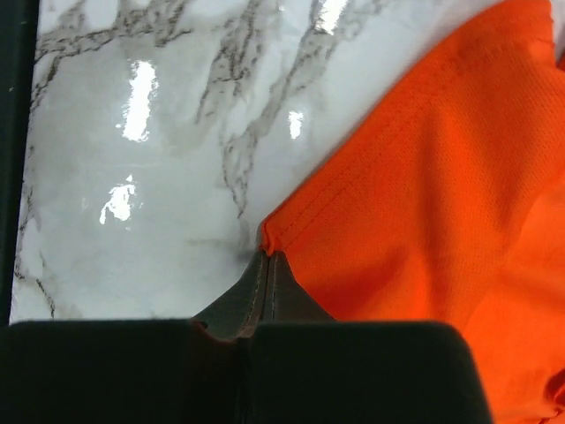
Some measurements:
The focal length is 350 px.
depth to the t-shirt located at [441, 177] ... 5.5 in
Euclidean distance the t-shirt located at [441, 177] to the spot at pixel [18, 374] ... 5.6 in
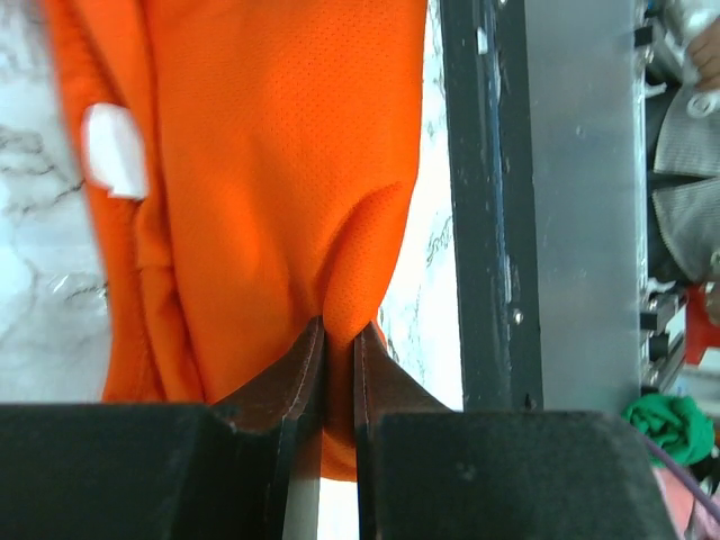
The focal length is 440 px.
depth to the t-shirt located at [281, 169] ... 4.7 in
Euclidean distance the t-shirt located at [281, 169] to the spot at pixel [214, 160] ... 0.9 in
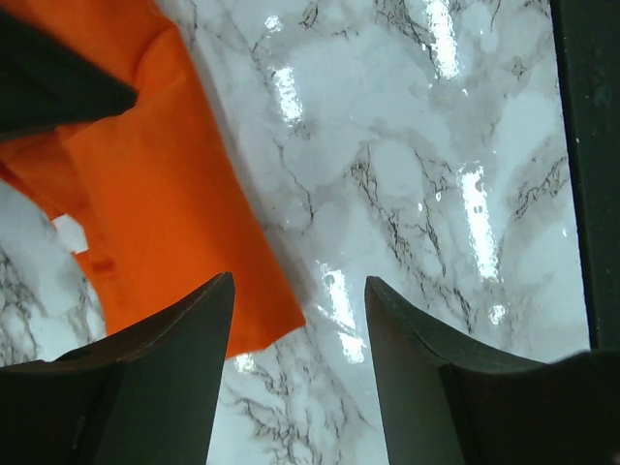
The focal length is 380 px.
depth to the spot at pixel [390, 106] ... 8.5 in
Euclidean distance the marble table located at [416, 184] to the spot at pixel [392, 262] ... 1.9 in
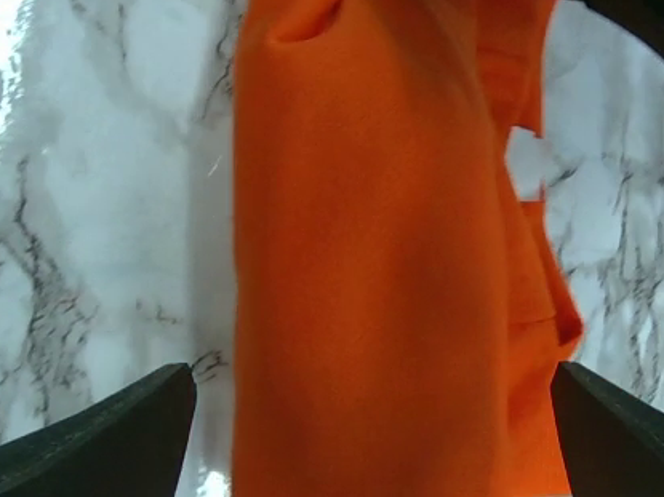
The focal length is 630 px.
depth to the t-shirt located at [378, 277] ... 6.3 in
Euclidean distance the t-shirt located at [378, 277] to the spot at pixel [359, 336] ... 0.6 in
